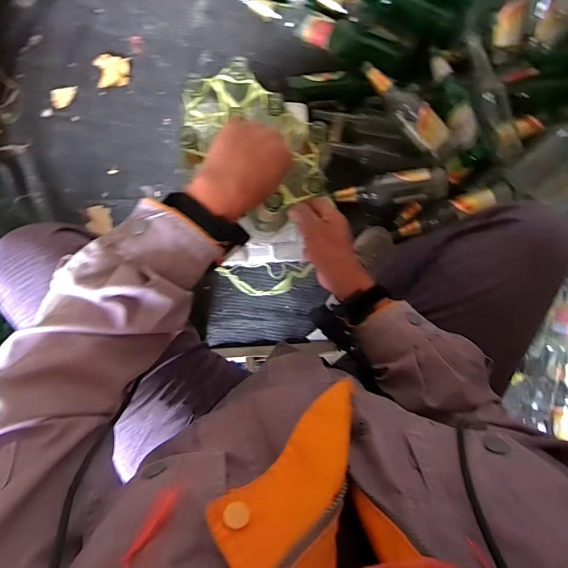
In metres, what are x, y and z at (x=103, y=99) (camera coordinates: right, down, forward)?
(-0.407, -0.416, 0.862)

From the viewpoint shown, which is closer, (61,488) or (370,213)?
(61,488)

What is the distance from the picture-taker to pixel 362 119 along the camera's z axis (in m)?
0.884

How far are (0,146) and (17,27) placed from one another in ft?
0.873

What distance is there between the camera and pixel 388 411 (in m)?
0.327

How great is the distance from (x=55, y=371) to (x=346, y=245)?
1.121 ft

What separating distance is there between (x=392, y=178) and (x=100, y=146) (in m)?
0.665

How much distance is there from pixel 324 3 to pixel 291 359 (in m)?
0.813

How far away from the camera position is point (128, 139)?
2.871 ft

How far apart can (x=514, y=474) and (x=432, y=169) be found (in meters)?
0.724

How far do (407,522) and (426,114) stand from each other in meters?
0.789

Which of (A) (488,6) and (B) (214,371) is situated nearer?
(B) (214,371)

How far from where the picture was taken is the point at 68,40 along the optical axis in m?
0.855

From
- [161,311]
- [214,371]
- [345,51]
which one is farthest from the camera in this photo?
[345,51]

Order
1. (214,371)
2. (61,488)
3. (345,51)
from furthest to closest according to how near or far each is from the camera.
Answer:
1. (345,51)
2. (214,371)
3. (61,488)

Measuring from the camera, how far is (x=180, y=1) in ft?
2.844

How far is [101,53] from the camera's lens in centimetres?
85.7

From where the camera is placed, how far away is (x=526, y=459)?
26.5cm

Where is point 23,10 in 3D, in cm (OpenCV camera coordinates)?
(-57.5, -60.4, 84.3)

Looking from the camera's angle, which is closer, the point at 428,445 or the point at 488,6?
the point at 428,445

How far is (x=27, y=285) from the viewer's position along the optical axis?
391 millimetres

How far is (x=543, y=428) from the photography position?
3.442ft

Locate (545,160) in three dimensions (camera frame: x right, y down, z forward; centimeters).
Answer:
(59.3, -28.1, 86.7)
